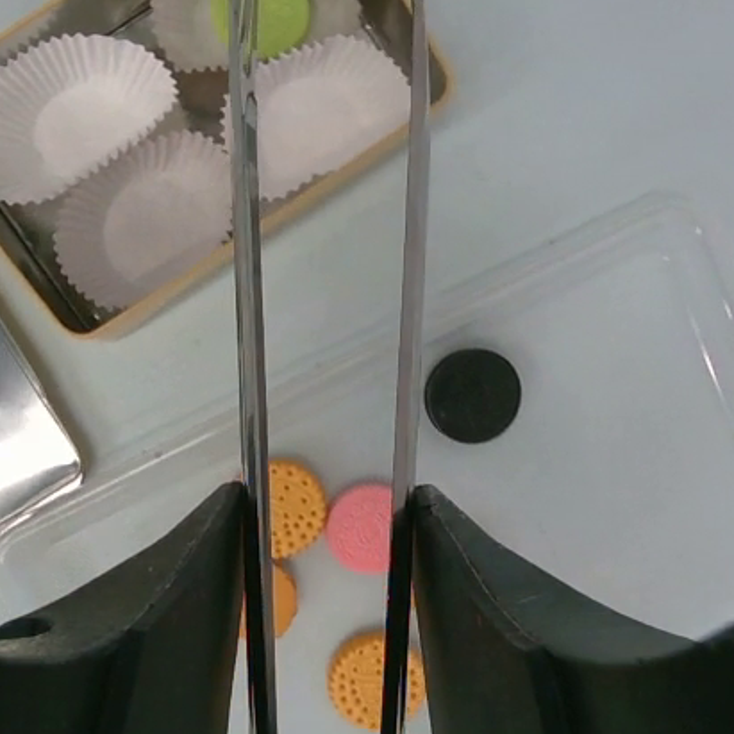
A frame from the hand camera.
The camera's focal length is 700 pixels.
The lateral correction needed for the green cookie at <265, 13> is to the left.
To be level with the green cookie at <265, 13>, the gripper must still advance 25.3 cm.
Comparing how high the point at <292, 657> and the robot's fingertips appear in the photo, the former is lower.
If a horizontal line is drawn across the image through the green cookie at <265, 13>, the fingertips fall below it.
